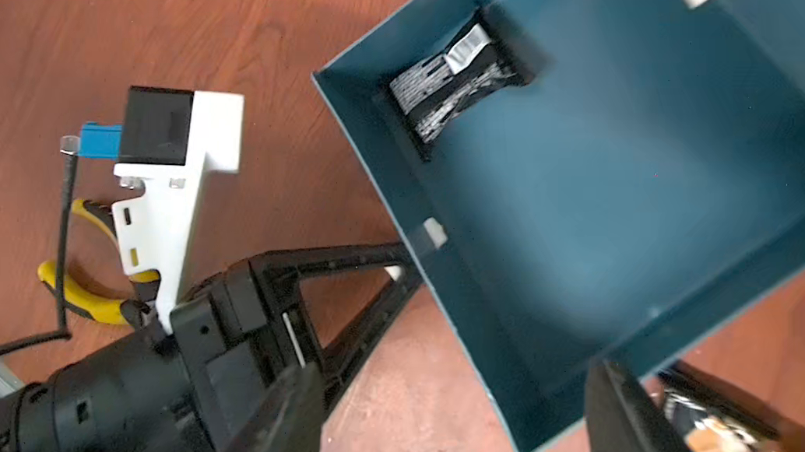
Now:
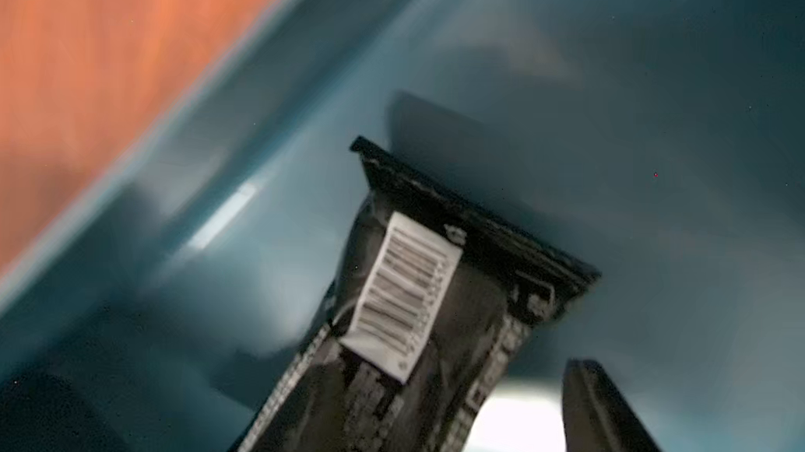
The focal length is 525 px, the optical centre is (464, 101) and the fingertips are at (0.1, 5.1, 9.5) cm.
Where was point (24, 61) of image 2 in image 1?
out of view
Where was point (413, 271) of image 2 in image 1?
[473, 42]
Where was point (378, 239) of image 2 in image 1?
[468, 31]
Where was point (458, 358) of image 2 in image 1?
[477, 73]
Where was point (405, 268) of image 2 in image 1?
[471, 40]
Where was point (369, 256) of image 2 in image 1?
[463, 35]
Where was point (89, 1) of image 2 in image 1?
out of view
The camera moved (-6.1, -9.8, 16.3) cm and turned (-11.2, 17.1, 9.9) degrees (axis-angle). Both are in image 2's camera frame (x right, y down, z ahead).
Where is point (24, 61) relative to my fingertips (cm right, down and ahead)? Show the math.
Same point in image 1: out of view, so can't triangulate
Depth by eye ≈ 12.1 cm
Right of the camera = (x - centre x) · depth / focal length = (24 - 464) · 12.1 / 525 = -10.1 cm
Down from the camera = (y - centre y) · depth / focal length = (61 - 101) · 12.1 / 525 = -0.9 cm
From the fingertips = (right, down, depth) - fingertips = (-10.1, -0.9, 12.1) - (0.1, 5.1, 9.5) = (-10.2, -6.0, 2.6) cm
Is that point where the fingertips would close? no
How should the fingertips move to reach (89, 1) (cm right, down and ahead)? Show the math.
Same point in image 1: out of view, so can't triangulate
Depth by eye ≈ 12.1 cm
Right of the camera = (x - centre x) · depth / focal length = (89 - 464) · 12.1 / 525 = -8.6 cm
Down from the camera = (y - centre y) · depth / focal length = (1 - 101) · 12.1 / 525 = -2.3 cm
From the fingertips = (right, down, depth) - fingertips = (-8.6, -2.3, 12.1) - (0.1, 5.1, 9.5) = (-8.7, -7.4, 2.6) cm
Is that point where the fingertips would close? no
